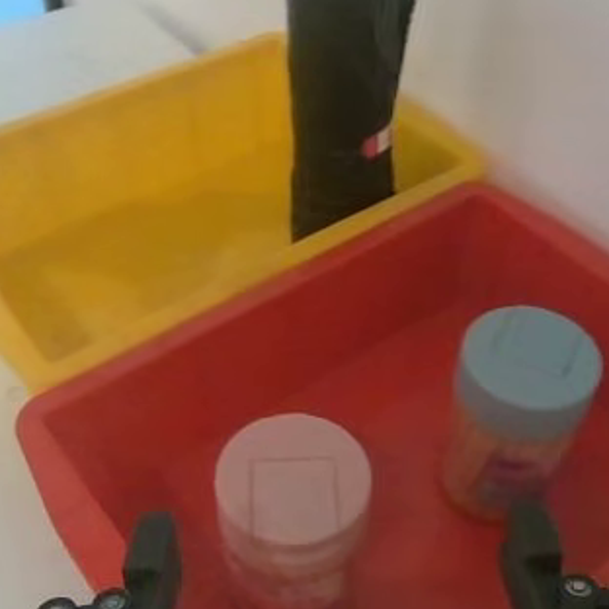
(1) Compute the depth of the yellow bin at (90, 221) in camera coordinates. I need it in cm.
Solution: 44.5 cm
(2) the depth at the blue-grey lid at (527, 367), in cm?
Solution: 26.6 cm
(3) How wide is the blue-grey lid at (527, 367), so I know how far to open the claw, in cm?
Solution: 4.6 cm
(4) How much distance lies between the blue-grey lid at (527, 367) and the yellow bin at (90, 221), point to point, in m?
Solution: 0.285 m
